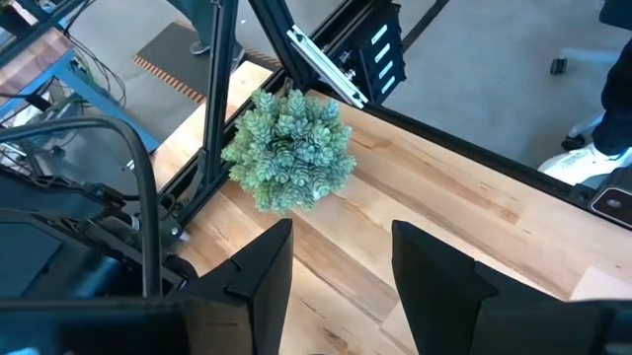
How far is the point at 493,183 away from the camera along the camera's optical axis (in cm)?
36.0

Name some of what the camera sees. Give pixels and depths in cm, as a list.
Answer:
- plant (292,148): 32.3 cm

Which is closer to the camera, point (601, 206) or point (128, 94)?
point (601, 206)

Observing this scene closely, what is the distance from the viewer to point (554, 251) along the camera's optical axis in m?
0.311

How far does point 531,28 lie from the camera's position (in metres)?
1.384

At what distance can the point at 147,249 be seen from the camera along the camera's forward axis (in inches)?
6.24

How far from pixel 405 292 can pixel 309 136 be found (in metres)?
0.241

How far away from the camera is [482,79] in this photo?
4.379 ft

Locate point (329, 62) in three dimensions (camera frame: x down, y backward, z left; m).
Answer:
(-0.166, -0.450, -0.015)

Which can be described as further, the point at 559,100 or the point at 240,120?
the point at 559,100

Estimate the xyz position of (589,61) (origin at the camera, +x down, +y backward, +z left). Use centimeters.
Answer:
(-45.8, -121.8, -104.1)

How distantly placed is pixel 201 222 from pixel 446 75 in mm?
1305

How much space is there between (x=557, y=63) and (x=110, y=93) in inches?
98.78

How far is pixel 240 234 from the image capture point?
0.432 metres

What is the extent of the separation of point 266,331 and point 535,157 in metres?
1.301

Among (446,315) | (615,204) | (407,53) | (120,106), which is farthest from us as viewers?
(120,106)

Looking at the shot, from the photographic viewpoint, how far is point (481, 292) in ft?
0.198

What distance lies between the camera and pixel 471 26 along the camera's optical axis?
1.501 m
